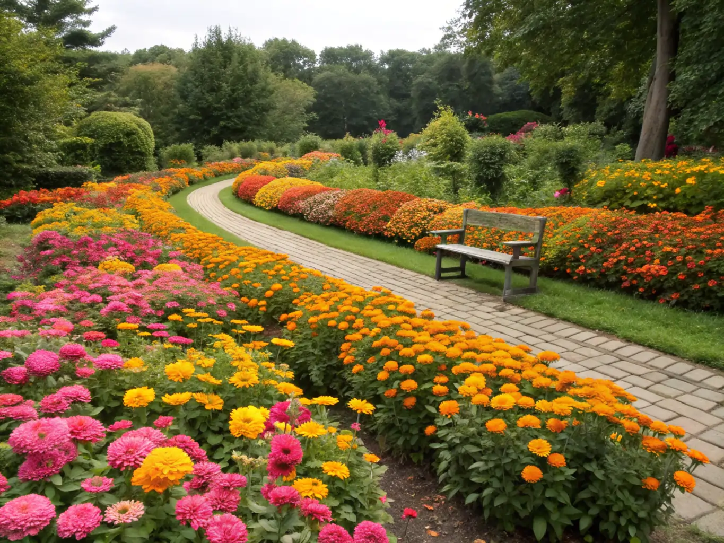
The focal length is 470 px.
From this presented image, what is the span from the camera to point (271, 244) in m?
9.08

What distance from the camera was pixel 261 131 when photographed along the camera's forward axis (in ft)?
110

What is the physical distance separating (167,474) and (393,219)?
8.07 meters

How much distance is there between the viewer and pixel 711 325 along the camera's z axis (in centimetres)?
456

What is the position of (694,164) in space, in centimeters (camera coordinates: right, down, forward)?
(571, -185, 816)

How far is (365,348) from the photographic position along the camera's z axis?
3148 mm

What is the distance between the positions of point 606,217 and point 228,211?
1010 cm

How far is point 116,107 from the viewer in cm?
2859

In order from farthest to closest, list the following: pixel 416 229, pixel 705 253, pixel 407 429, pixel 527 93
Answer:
1. pixel 527 93
2. pixel 416 229
3. pixel 705 253
4. pixel 407 429

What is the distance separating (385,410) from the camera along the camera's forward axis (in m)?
2.84

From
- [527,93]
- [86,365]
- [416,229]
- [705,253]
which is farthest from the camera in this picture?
[527,93]

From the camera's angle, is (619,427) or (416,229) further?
(416,229)

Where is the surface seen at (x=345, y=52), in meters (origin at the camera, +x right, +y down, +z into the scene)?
(-2.36, -30.45, 66.06)

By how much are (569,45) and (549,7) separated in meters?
1.05

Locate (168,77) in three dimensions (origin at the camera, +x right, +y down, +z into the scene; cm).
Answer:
(-1497, -1503, 3681)

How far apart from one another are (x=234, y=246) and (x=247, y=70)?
1207 inches

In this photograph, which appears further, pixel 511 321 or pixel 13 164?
pixel 13 164

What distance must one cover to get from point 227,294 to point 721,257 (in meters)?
4.99

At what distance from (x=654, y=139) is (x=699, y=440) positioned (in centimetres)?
1013

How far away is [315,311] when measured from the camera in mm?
3736

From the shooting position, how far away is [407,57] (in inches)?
2306

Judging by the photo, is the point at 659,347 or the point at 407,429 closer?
the point at 407,429

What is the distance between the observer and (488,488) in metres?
2.06
